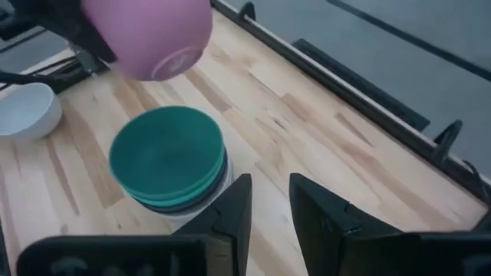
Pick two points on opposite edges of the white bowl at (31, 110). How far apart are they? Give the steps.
Actual size ≈ 13.6 cm
Edge pixels: (31, 83), (31, 139)
Apparent size = 139 - 83 = 56 px
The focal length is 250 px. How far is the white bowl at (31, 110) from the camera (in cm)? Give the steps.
Depth = focal length · actual size / apparent size = 250 · 13.6 / 56 = 60.7 cm
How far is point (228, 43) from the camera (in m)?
0.704
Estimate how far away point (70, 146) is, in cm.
58.4
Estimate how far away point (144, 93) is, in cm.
64.4
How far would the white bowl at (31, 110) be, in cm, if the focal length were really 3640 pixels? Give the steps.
Depth = focal length · actual size / apparent size = 3640 · 13.6 / 56 = 884.0 cm
